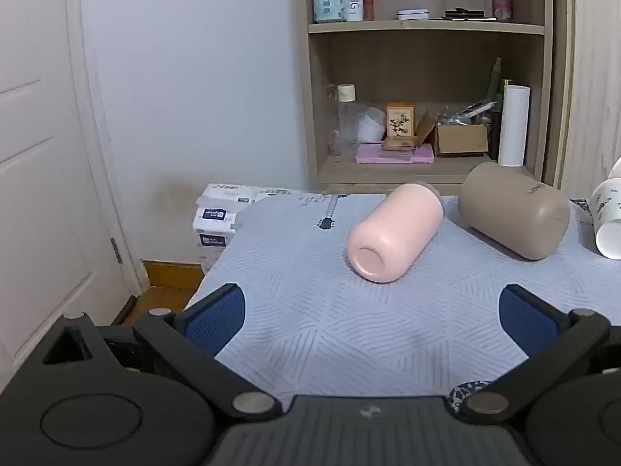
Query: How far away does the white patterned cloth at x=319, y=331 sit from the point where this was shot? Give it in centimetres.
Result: 30
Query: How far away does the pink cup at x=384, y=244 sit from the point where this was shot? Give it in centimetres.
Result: 34
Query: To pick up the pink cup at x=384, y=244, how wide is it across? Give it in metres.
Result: 0.06
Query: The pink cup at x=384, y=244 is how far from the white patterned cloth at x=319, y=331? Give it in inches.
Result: 4
